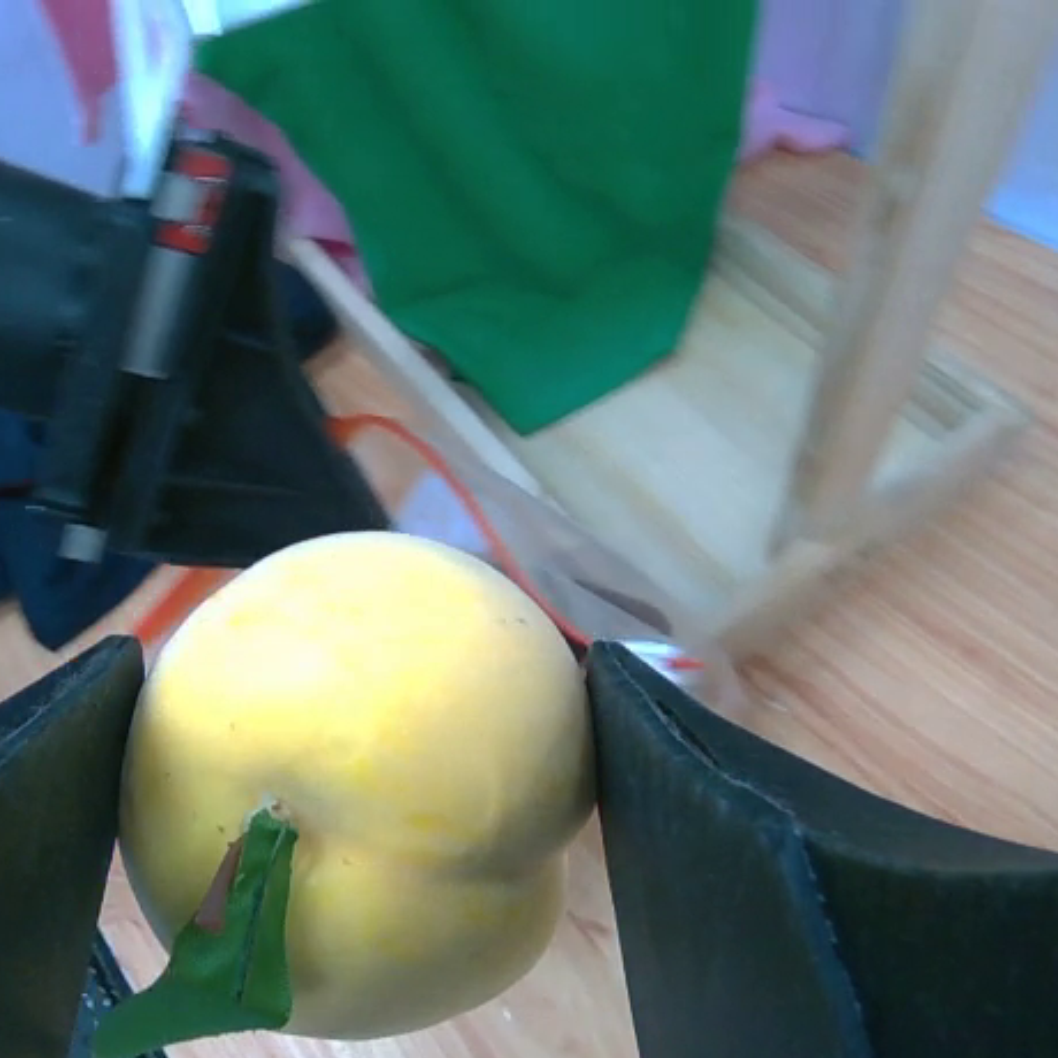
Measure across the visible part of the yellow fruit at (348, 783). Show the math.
Physical size ~ 6.3 cm
Opposite edges: (136, 722), (565, 846)
Size in the image = sqrt((565 - 136)**2 + (846 - 722)**2) = 447 px
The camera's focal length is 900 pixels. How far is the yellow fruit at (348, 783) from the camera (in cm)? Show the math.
Distance = focal length * physical size / size in the image = 900 * 6.3 / 447 = 12.7 cm
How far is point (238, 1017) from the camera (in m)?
0.102
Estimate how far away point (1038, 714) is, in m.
0.435
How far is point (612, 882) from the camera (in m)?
0.129
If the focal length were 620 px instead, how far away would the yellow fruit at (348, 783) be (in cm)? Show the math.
Distance = focal length * physical size / size in the image = 620 * 6.3 / 447 = 8.7 cm
